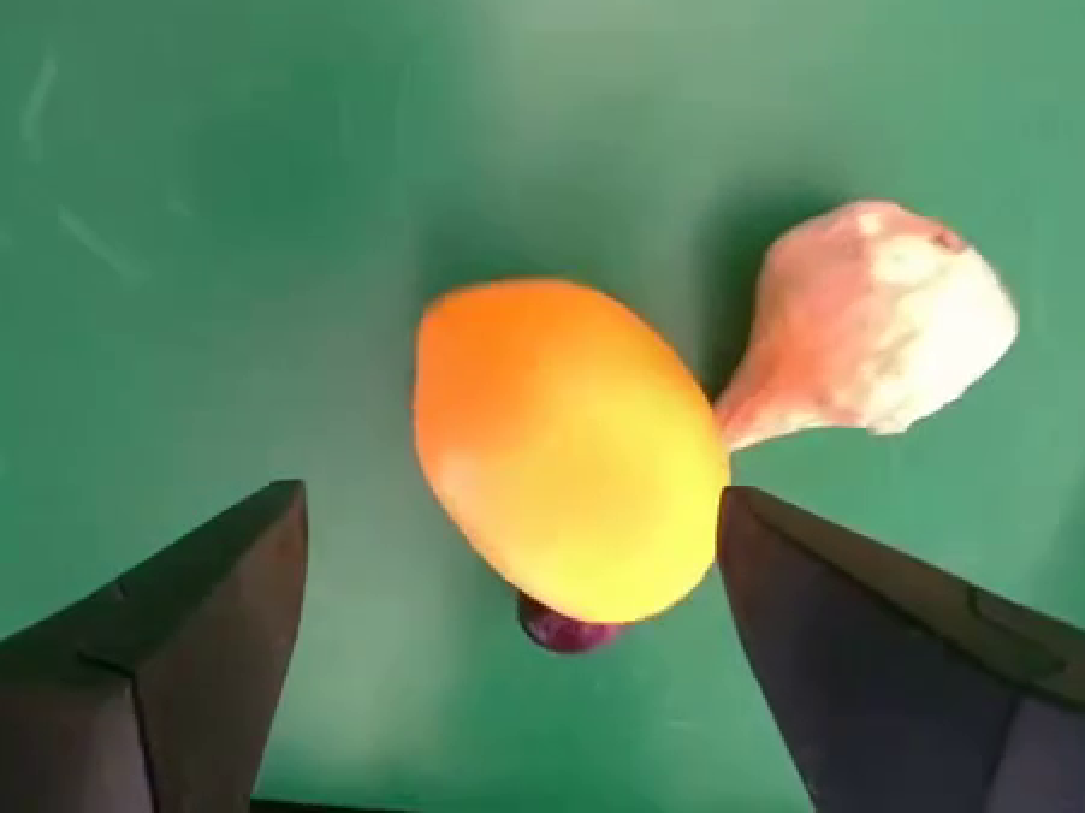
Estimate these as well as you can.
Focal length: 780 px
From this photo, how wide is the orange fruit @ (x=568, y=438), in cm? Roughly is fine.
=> about 5 centimeters
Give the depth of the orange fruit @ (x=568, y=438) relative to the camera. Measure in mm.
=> about 119 millimeters
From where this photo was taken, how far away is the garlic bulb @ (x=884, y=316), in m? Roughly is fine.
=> about 0.14 meters
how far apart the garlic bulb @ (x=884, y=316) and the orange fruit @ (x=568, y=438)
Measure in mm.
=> about 64 millimeters
